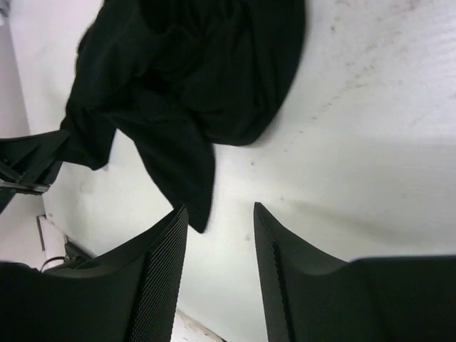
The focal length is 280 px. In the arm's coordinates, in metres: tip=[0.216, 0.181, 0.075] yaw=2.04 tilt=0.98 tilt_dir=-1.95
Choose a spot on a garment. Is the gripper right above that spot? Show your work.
Garment: at (193, 79)
Where the gripper would land: (285, 188)
Gap right in the picture ≈ -0.074 m
Gap up in the picture ≈ 0.078 m
Picture right, in the arm's axes = (cos(yaw), sin(yaw)) = (cos(2.04), sin(2.04)) = (-0.452, 0.892)
Picture up, in the arm's axes = (-sin(yaw), cos(yaw)) = (-0.892, -0.452)
Move = gap right * picture right + gap up * picture up = -0.074 * (-0.452, 0.892) + 0.078 * (-0.892, -0.452) = (-0.036, -0.101) m
Target = tip + move = (0.216, 0.181) + (-0.036, -0.101) = (0.180, 0.080) m
Distance to move = sqrt((-0.036)^2 + (-0.101)^2) = 0.107 m
Lined up (within 0.02 m)? 0.107 >= 0.02, so no
